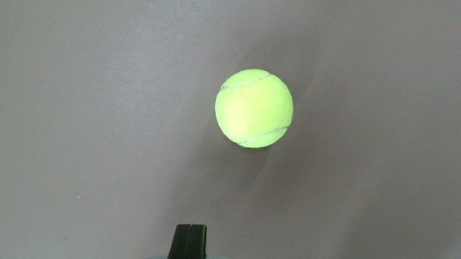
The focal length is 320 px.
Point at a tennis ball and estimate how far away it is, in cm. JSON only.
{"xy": [253, 102], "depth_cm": 24.9}
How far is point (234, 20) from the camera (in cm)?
29.0
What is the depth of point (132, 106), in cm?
29.8
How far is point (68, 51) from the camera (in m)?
0.292
